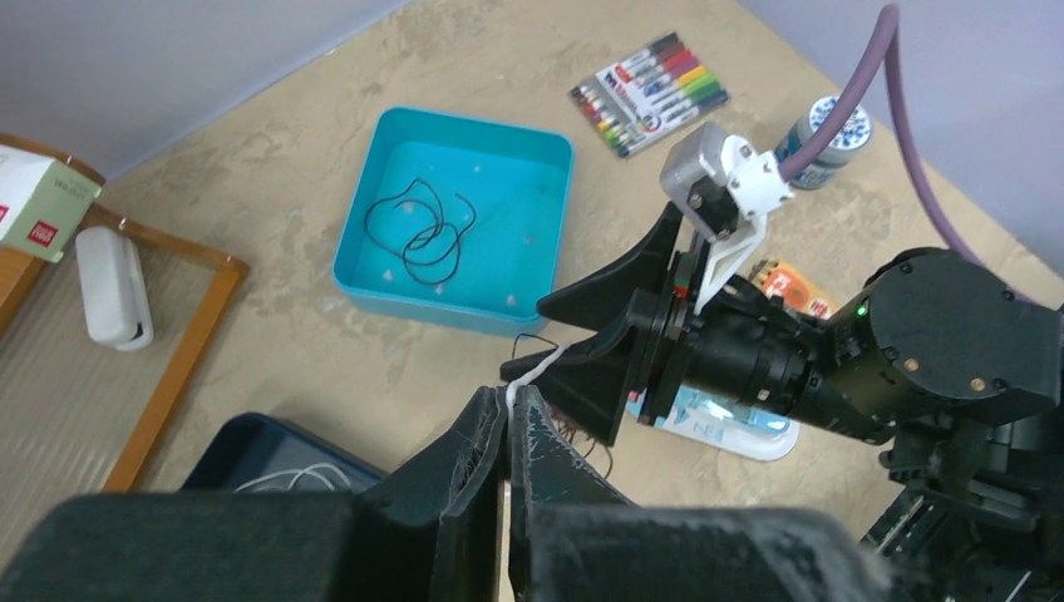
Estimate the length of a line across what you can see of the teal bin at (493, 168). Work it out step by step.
Physical size ~ 19.4 cm
Edge pixels: (353, 202), (560, 240)
Size in the image = sqrt((560 - 353)**2 + (240 - 202)**2) = 210 px
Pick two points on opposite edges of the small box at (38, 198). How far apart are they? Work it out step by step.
Physical size ~ 5.5 cm
Edge pixels: (19, 250), (53, 159)
Size in the image = sqrt((53 - 19)**2 + (250 - 159)**2) = 97 px
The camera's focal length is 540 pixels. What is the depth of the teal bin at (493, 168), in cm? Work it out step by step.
Depth = focal length * physical size / size in the image = 540 * 19.4 / 210 = 49.9 cm
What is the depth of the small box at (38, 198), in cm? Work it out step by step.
Depth = focal length * physical size / size in the image = 540 * 5.5 / 97 = 30.6 cm
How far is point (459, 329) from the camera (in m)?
0.49
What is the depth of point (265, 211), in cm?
51.8
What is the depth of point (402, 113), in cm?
50.1
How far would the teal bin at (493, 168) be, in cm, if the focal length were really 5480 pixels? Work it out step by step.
Depth = focal length * physical size / size in the image = 5480 * 19.4 / 210 = 506.2 cm
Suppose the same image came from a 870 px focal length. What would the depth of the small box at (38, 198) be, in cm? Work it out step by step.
Depth = focal length * physical size / size in the image = 870 * 5.5 / 97 = 49.3 cm
